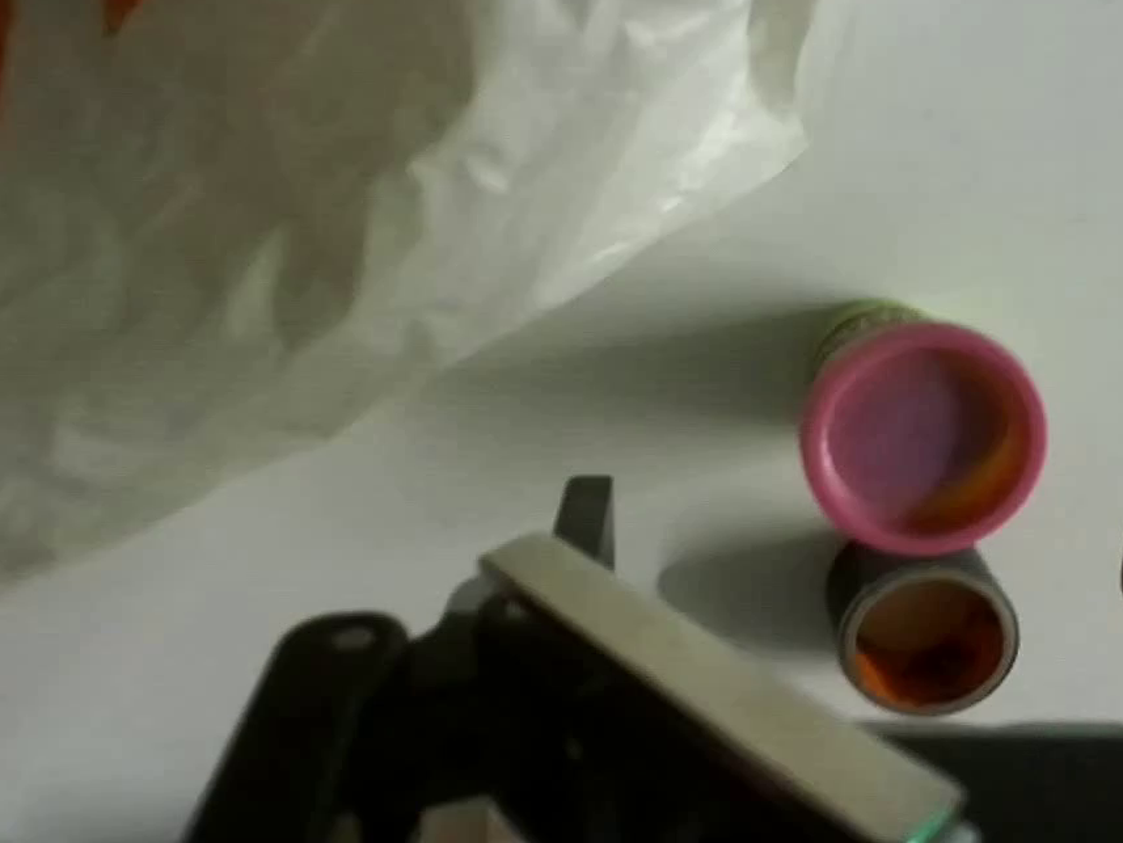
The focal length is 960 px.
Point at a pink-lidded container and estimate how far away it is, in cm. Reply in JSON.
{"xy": [924, 431], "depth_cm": 20.3}
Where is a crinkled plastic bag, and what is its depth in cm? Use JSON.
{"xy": [271, 137], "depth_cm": 16.2}
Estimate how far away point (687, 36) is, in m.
0.17
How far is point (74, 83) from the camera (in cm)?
17.2
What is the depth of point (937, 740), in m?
0.09
